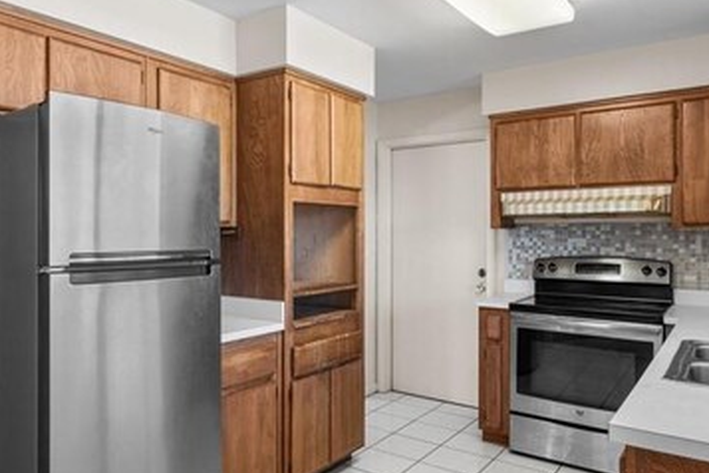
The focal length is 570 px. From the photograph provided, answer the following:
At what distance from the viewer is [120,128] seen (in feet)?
5.76

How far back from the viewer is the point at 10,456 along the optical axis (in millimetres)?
1636

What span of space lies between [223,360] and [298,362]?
1.94ft

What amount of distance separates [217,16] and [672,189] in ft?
8.92

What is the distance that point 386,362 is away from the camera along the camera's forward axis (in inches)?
193

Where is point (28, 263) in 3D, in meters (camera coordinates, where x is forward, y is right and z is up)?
(1.59, -0.99, -0.08)

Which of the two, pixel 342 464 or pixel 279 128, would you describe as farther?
pixel 342 464

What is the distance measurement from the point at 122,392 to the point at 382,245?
328 centimetres

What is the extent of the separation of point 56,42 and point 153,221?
34.8 inches

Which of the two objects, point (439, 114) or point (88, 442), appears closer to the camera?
point (88, 442)

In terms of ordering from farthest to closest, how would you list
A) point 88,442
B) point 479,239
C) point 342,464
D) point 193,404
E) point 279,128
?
point 479,239, point 342,464, point 279,128, point 193,404, point 88,442

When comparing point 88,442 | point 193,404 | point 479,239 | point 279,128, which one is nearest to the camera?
point 88,442

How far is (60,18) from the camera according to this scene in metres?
2.05

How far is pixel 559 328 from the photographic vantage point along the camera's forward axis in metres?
3.60

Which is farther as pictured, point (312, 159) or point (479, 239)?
point (479, 239)

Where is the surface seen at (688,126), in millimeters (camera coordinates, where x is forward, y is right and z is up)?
(3578, 1798, 610)

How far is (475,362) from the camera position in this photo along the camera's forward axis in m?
4.57

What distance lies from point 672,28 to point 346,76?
68.9 inches

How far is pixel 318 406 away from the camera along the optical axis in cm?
308

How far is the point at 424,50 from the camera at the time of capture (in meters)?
3.55

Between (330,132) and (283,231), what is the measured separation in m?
0.70

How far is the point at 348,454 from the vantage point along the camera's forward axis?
3350 mm

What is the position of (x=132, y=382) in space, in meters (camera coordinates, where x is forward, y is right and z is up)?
(1.78, -0.74, -0.48)
